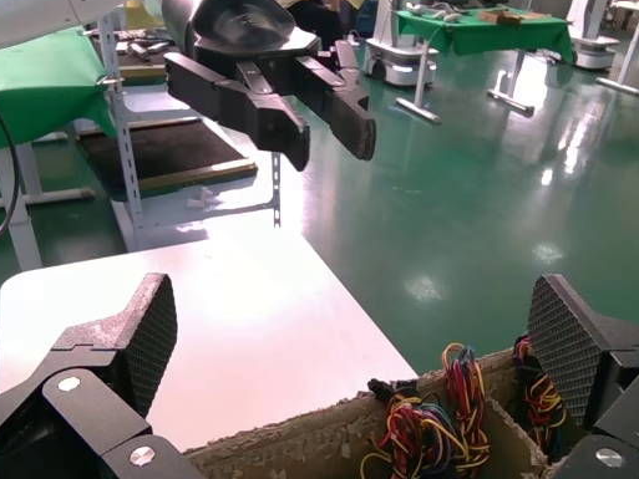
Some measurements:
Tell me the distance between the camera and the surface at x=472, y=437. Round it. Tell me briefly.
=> The camera is 43 cm from the surface at x=472, y=437.
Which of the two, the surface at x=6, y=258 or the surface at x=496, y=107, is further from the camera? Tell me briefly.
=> The farther one is the surface at x=496, y=107.
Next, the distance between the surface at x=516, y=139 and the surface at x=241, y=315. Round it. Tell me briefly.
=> It's about 299 cm.
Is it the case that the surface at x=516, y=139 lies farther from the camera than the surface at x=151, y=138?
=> Yes.
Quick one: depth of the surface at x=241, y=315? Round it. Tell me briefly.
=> It's roughly 93 cm from the lens.
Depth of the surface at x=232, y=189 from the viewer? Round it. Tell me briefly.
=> Close to 184 cm.
